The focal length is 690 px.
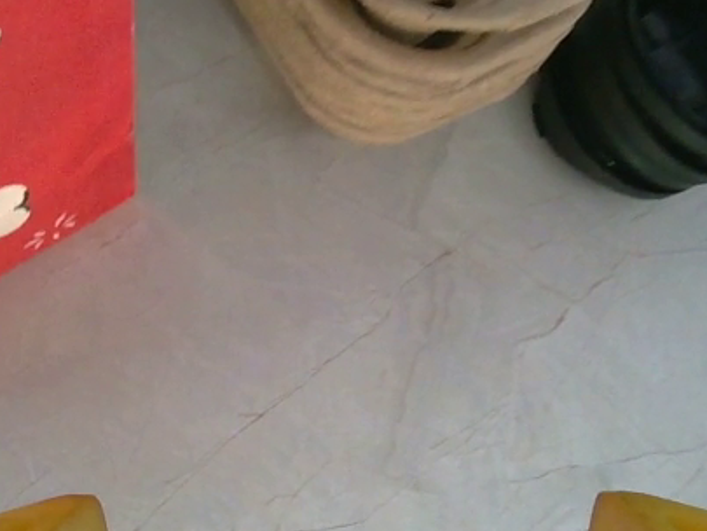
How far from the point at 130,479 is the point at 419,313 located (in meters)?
0.119

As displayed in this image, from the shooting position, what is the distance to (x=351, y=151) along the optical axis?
0.274 m

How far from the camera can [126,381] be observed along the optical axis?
0.229 m

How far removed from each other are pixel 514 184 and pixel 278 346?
0.122m

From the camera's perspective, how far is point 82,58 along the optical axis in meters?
0.148

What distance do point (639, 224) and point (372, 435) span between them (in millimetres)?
153

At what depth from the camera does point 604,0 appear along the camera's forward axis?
10.12 inches

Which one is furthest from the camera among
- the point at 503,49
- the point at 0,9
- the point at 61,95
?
the point at 503,49

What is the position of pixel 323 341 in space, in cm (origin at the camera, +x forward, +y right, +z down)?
(25.1, -1.1, 2.8)

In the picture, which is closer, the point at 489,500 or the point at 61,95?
the point at 61,95

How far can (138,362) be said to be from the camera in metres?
0.232

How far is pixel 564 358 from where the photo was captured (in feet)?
0.902

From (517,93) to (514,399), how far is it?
0.435 ft

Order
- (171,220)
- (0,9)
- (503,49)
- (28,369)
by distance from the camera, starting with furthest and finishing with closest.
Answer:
1. (171,220)
2. (28,369)
3. (503,49)
4. (0,9)

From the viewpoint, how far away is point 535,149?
297 millimetres

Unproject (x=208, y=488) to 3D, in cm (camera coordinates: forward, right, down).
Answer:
(22.7, -4.8, 7.4)

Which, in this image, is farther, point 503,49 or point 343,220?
point 343,220

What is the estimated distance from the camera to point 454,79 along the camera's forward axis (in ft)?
0.650

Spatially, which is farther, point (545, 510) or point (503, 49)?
point (545, 510)

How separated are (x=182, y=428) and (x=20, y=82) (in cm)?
13.0

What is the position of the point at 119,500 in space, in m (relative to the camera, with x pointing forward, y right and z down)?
(0.219, -0.076, 0.076)

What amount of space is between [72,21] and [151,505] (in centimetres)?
15.4

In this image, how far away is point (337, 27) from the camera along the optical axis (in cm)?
18.9
